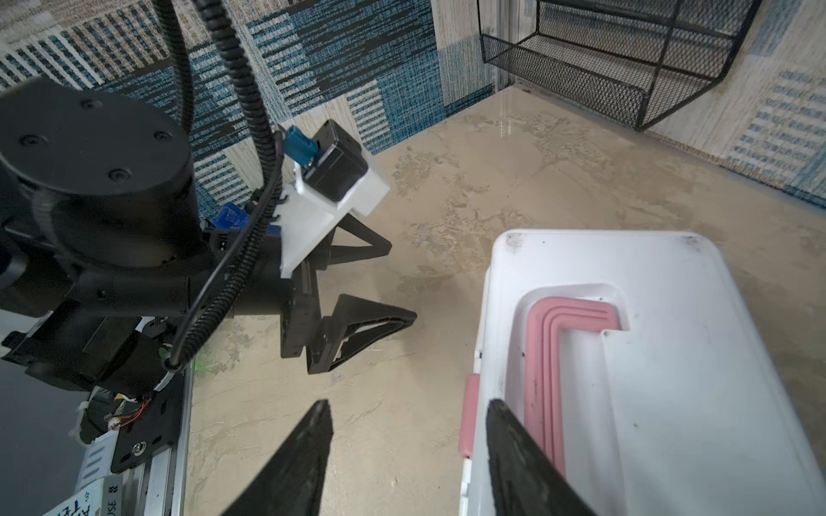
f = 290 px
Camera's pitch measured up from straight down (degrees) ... 42
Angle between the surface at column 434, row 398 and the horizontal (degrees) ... 0
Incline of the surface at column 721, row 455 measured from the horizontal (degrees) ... 1
